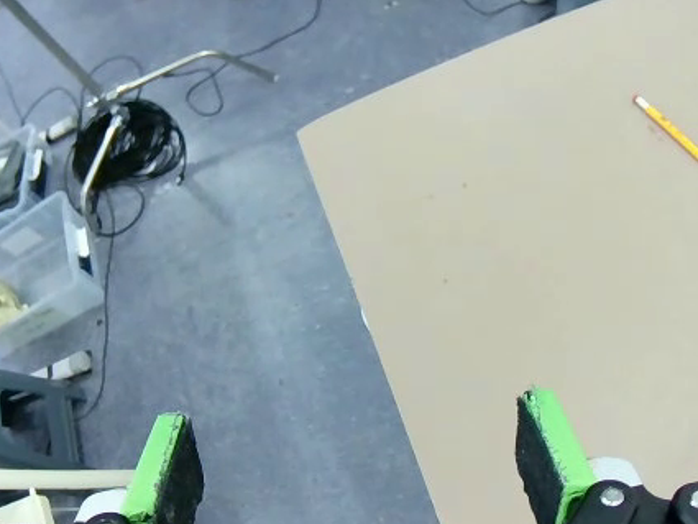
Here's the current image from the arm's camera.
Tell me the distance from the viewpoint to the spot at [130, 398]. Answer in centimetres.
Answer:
Somewhere near 160 centimetres.
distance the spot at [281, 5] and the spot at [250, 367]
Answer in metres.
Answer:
Just about 1.27 metres.
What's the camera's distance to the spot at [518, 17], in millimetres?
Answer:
About 1687 millimetres.
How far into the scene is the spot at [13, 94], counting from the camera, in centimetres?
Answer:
Maybe 234 centimetres.
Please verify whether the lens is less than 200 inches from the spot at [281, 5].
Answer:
Yep.
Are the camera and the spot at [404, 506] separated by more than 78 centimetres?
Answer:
Yep.
